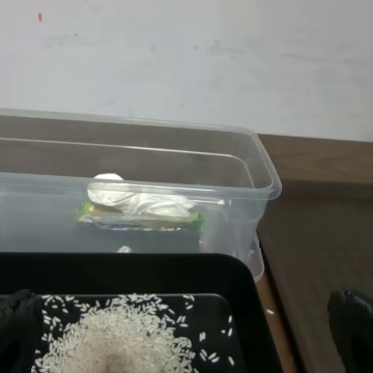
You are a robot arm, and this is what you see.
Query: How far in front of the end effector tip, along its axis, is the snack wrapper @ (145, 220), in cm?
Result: 16.5
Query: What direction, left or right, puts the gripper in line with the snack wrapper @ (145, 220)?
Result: left
